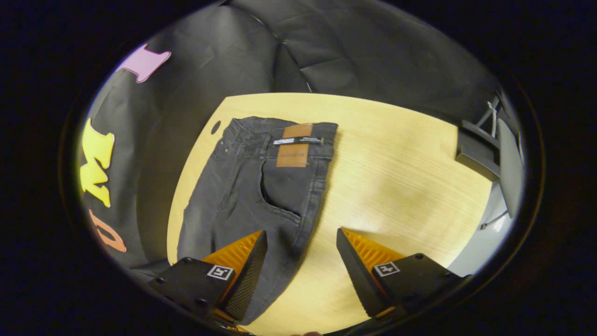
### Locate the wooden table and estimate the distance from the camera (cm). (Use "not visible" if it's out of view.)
<396, 173>, 13.2 cm

